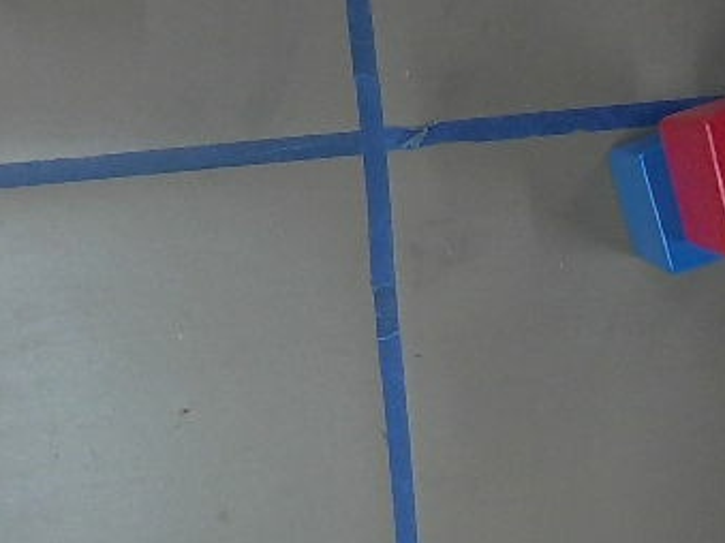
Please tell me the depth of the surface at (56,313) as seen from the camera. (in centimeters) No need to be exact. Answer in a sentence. The camera sees the surface at (56,313) at a depth of 43 cm.
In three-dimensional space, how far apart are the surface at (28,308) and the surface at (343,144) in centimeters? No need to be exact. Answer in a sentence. Going straight from the surface at (28,308) to the surface at (343,144) covers 15 cm.
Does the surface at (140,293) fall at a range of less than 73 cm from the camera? yes
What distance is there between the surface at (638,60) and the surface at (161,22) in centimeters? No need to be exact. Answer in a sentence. The distance separating the surface at (638,60) and the surface at (161,22) is roughly 20 cm.
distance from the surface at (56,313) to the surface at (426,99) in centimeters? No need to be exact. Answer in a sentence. The segment joining the surface at (56,313) and the surface at (426,99) has a length of 18 cm.
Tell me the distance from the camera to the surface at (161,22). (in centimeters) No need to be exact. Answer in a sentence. Measured from the camera, the surface at (161,22) is 42 cm away.
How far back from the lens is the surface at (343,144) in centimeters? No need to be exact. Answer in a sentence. The distance between the lens and the surface at (343,144) is 42 cm.
